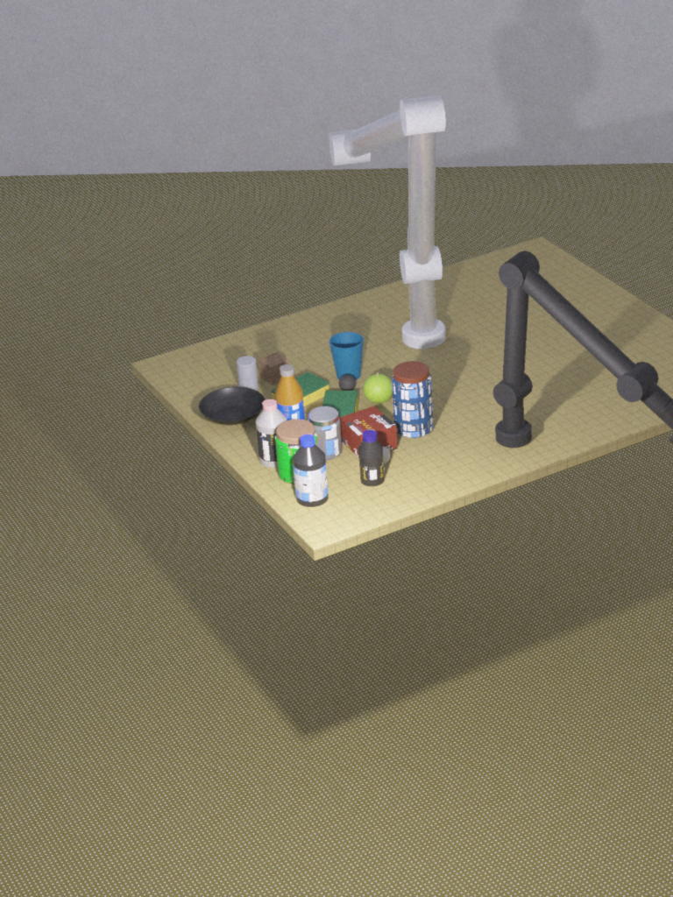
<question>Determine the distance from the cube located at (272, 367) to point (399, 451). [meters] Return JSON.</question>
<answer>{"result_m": 0.43}</answer>
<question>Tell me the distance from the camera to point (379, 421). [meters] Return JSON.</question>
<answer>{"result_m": 4.22}</answer>
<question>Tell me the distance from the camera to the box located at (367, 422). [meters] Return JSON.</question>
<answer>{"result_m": 4.22}</answer>
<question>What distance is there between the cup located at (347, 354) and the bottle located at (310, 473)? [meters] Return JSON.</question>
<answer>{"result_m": 0.51}</answer>
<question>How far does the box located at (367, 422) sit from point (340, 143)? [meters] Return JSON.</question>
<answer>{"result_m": 0.74}</answer>
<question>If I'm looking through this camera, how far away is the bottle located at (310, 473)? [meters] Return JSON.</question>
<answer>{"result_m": 4.02}</answer>
